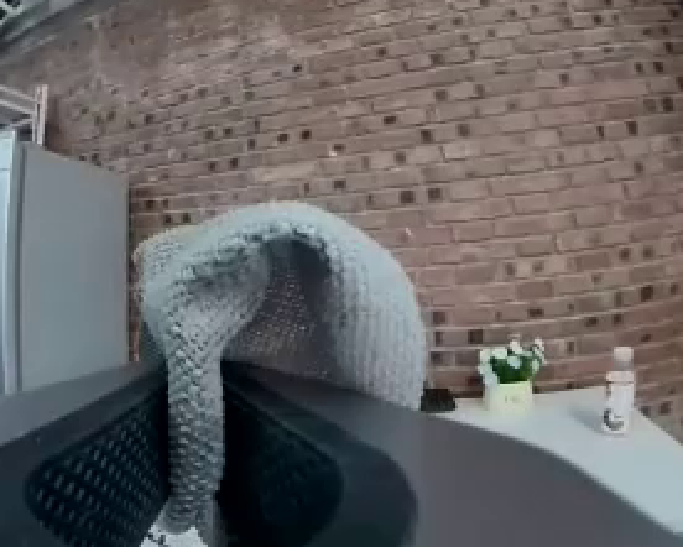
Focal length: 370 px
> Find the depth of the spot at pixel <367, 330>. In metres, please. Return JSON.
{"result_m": 0.107}
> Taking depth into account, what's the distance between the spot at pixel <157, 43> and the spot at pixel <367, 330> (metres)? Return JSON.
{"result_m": 1.597}
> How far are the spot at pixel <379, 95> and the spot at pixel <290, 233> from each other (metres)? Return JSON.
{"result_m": 1.170}
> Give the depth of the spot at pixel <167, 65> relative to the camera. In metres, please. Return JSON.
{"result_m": 1.186}
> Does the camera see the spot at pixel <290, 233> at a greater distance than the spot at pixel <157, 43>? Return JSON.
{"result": false}
